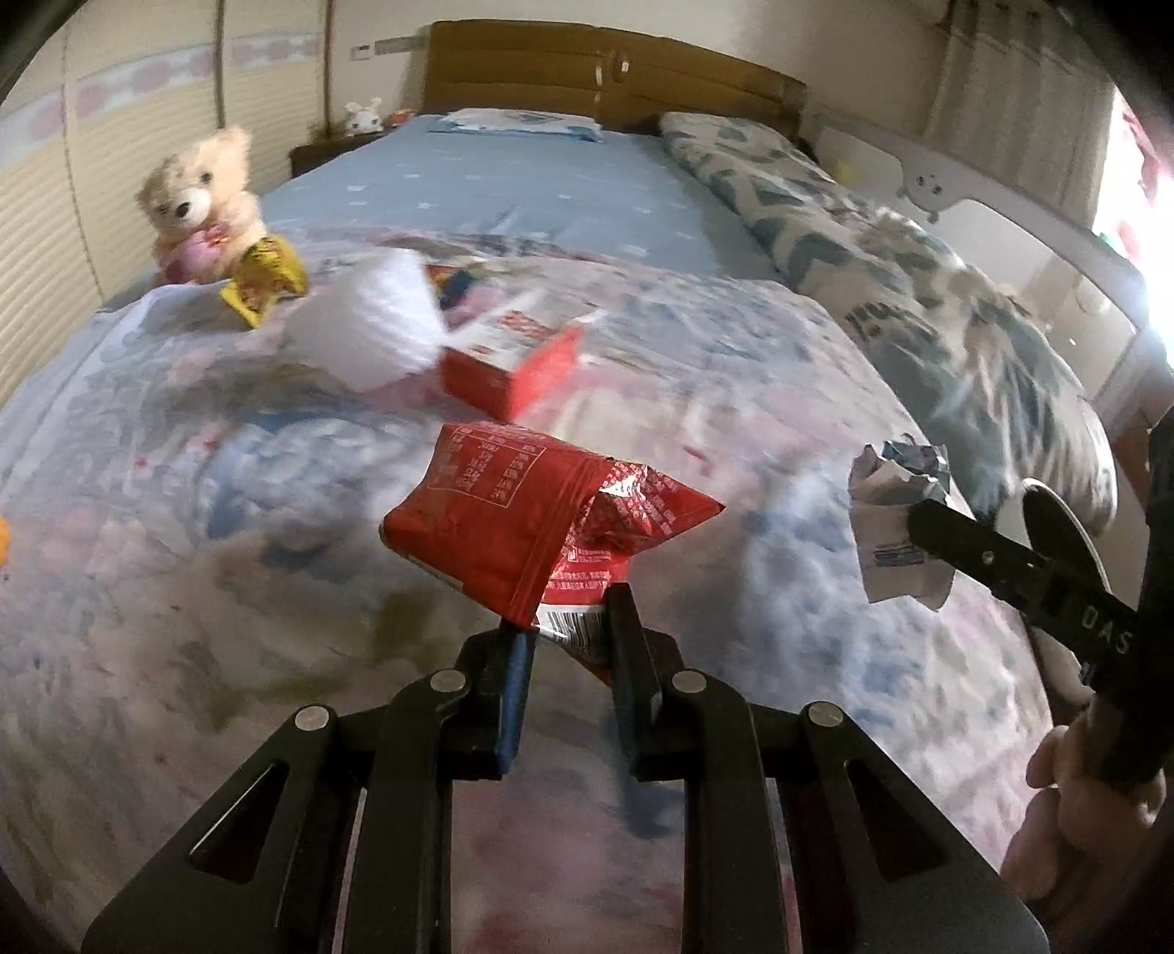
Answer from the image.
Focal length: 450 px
Prompt: teleop here, will the red crinkled wrapper at (523, 518) fit between the pads at 4 in open?
Response: yes

Prompt: If you stretched a string from the floral blanket at (202, 577) straight to the red crinkled wrapper at (523, 518), how long would it be? Roughly is fine.
Response: approx. 6 in

Prompt: Quick one: the floral blanket at (202, 577) or the red crinkled wrapper at (523, 518), which is farther out from the camera?
Response: the floral blanket

